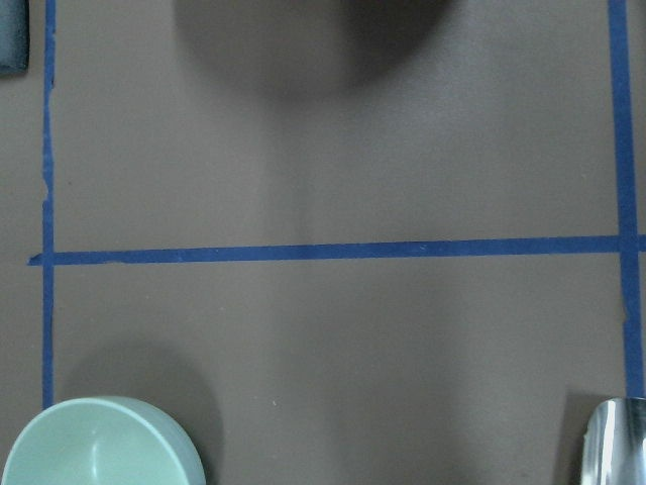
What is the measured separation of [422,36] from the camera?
305 millimetres

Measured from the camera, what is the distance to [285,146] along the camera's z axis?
322 mm

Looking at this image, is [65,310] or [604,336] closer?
[604,336]

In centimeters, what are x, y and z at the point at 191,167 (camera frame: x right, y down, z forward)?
(-9.6, -5.3, 33.7)

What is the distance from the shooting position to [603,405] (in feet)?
0.879

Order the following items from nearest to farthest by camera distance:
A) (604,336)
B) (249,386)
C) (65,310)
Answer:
1. (604,336)
2. (249,386)
3. (65,310)

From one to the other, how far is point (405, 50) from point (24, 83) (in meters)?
0.298

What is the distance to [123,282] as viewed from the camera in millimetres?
345

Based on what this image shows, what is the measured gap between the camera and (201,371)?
33.0 centimetres

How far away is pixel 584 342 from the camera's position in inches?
11.01

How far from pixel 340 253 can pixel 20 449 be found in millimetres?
249

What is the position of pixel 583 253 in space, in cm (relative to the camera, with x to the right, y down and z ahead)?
(15.7, 0.7, 28.1)

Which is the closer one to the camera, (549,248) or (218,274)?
(549,248)

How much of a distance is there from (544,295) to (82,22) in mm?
388

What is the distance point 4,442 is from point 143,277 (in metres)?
0.180

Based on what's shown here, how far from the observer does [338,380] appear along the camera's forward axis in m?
0.310

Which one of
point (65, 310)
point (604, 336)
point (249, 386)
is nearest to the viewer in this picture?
point (604, 336)

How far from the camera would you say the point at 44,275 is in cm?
36.0

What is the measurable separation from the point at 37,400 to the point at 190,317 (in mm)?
145

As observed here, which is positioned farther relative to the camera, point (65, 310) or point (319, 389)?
point (65, 310)

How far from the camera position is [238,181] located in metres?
0.328

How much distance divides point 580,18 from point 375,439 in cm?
29.3

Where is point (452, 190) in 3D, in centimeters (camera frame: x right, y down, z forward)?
(8.2, -3.2, 29.8)
